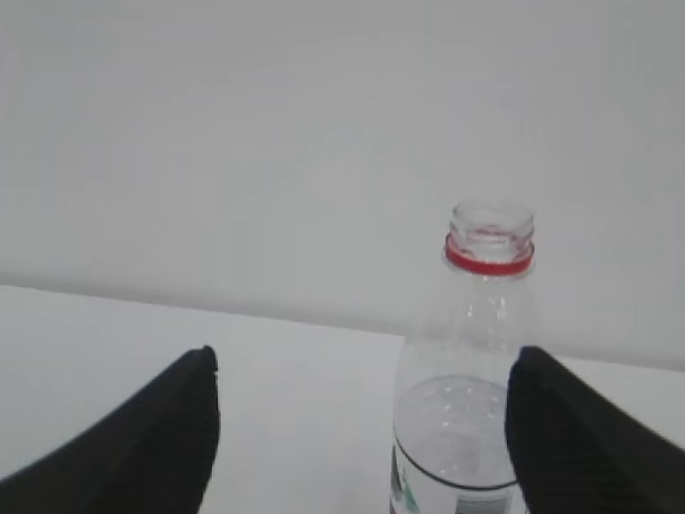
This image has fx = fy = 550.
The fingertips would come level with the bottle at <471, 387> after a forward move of 7 centimeters.
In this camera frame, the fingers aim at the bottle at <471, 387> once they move down.
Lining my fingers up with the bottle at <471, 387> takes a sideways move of 4 centimeters to the right.
